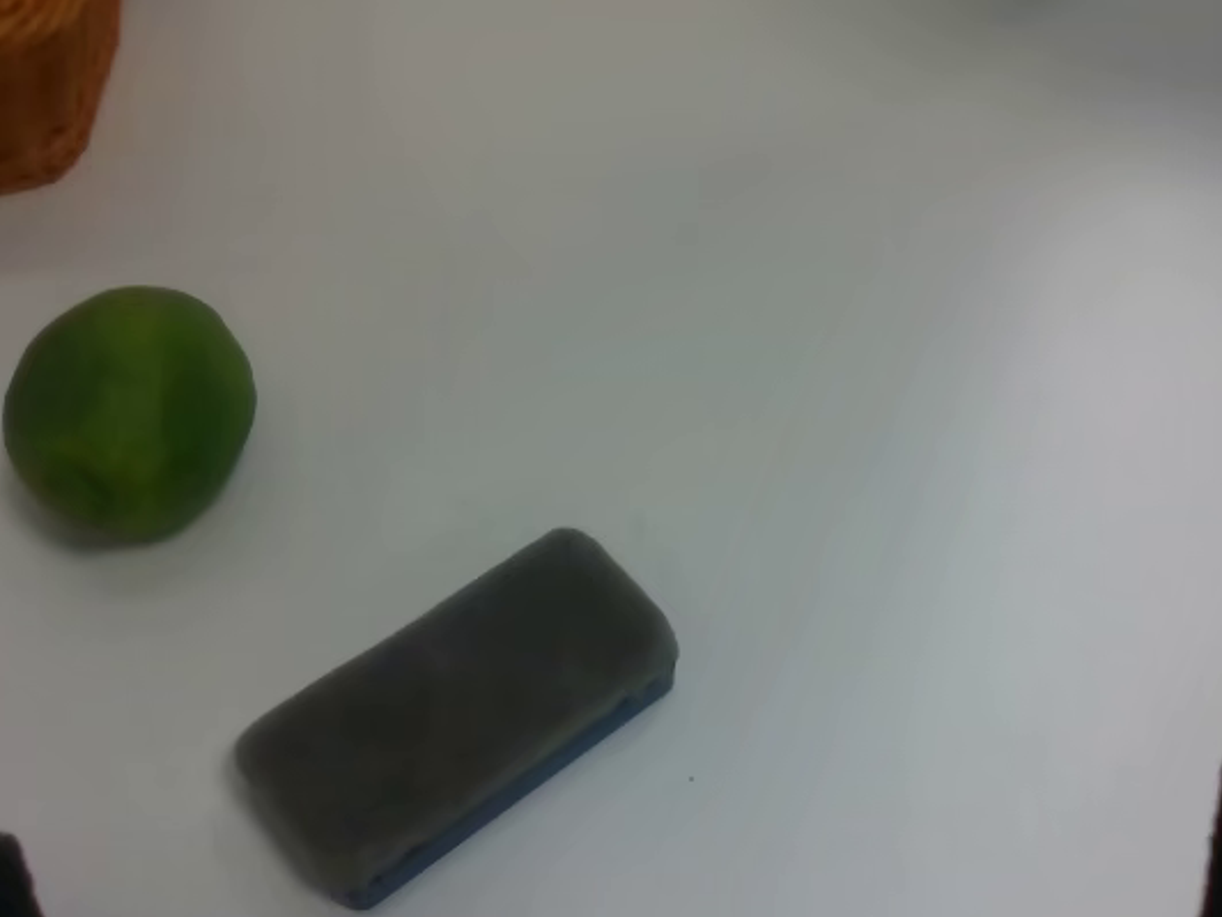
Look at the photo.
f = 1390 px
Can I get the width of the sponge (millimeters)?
48 millimetres
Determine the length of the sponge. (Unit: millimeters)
100 millimetres
